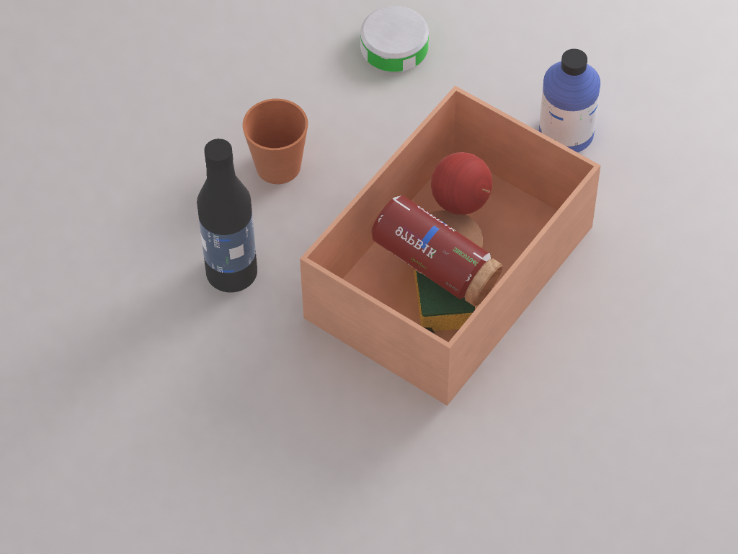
Prompt: How far is the can at 394,39 from the bottle at 570,101 in meters? Roughly is fine.
Response: 0.3

Prompt: Find the distance between the spot at pixel 560,209 and the camera. Give it in meters. Roughly is fine.
Response: 2.3

Prompt: What is the direct line distance between the cup at 276,138 and the jar at 436,250 in meters? Roughly is fine.
Response: 0.3

Prompt: Looking at this photo, what's the depth of the cup at 276,138 in meters? Roughly is fine.
Response: 2.5

Prompt: Could you estimate how far the can at 394,39 is from the camera in meters? Roughly is fine.
Response: 2.6

Prompt: Would you say the bottle at 570,101 sits under 5 metres away from the camera?
Response: Yes

Prompt: Please tell me the depth of the jar at 436,250 as seen from the camera. Give it in meters. Roughly is fine.
Response: 2.3

Prompt: Tell me the distance between the spot at pixel 377,343 and the spot at pixel 274,128. Give it in meters. Roughly is fine.
Response: 0.3

